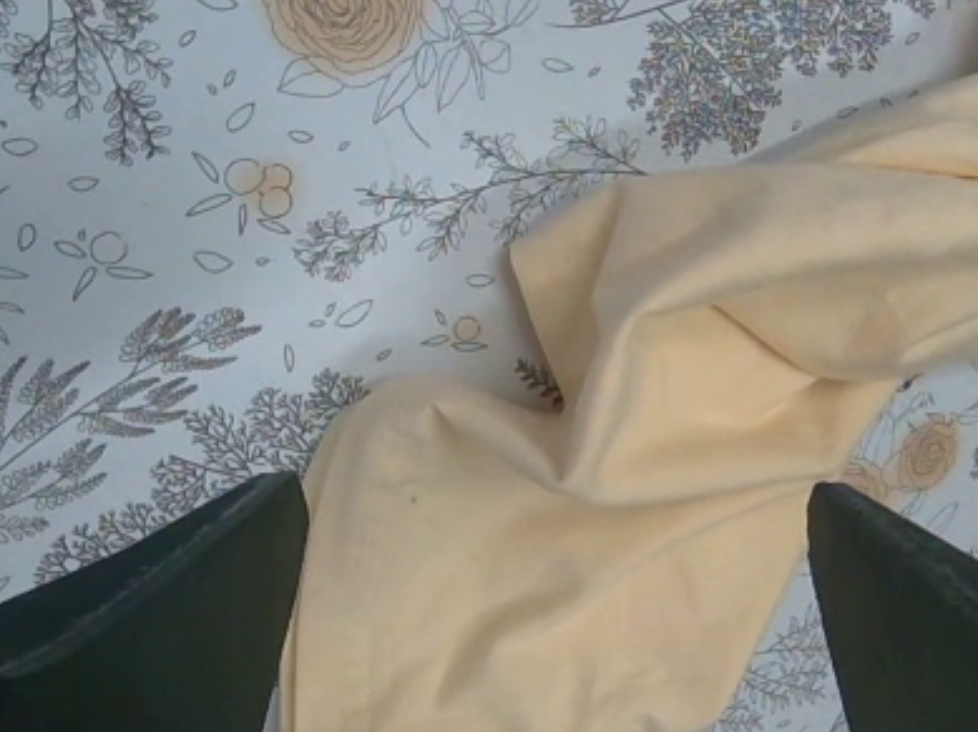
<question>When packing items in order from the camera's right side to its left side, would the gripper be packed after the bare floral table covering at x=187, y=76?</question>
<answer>no</answer>
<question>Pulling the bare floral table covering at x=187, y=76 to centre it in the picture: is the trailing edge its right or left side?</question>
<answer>left</answer>
